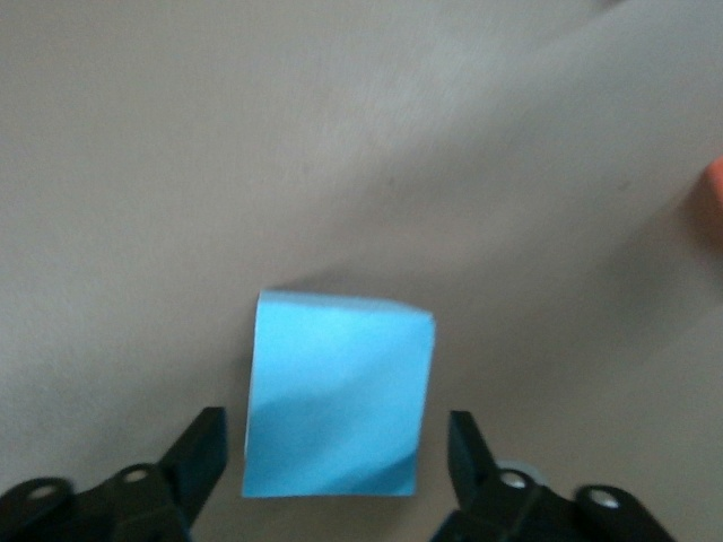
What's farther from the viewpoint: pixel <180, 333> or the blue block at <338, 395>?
pixel <180, 333>
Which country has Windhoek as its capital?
Windhoek is the capital of Namibia.
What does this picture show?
A light blue block sits on a plain greyish surface between two black gripper fingers, with part of an orange-red object at the right edge.
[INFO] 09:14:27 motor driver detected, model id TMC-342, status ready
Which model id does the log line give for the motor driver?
The log gives the model id as TMC-342.
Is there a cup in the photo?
No, there isn't.
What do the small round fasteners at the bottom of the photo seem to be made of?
Shiny metal
